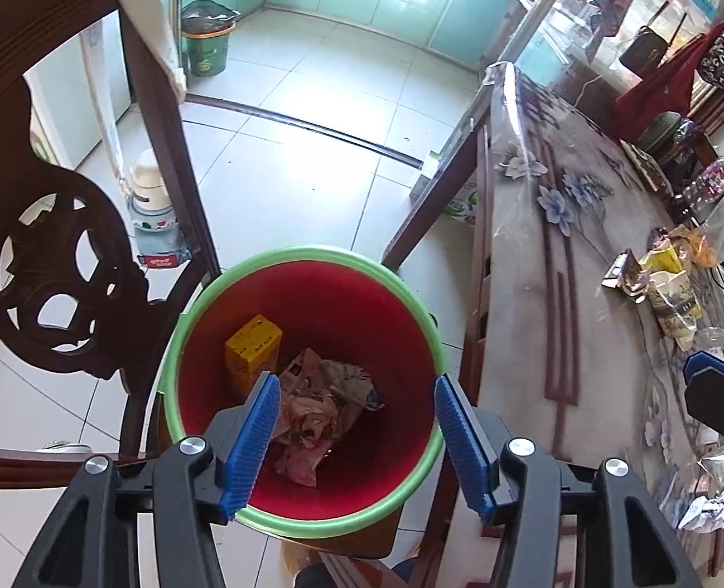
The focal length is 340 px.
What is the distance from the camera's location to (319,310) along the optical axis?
0.368 m

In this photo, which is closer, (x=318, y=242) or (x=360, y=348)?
(x=360, y=348)

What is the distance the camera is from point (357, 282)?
0.322 metres

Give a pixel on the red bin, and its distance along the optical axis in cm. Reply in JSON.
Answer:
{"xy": [334, 310], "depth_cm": 36.5}

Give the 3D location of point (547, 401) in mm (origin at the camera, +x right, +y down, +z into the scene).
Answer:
(141, 82, 225)

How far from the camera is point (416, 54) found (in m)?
1.935

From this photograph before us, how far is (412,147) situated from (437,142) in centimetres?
16.7

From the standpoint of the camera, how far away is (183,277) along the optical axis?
0.450 metres

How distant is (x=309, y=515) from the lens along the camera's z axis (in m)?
0.228

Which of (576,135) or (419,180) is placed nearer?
(576,135)

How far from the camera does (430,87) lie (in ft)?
5.750

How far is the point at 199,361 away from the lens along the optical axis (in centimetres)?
29.1

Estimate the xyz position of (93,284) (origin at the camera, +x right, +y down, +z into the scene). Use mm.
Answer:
(-251, -9, 249)

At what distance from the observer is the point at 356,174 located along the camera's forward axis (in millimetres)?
1273

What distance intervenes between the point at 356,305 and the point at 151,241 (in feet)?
0.998

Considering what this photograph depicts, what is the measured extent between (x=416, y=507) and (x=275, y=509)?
75.8 cm

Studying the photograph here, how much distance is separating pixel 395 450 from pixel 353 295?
0.531 feet

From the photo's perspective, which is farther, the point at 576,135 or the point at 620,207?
the point at 576,135
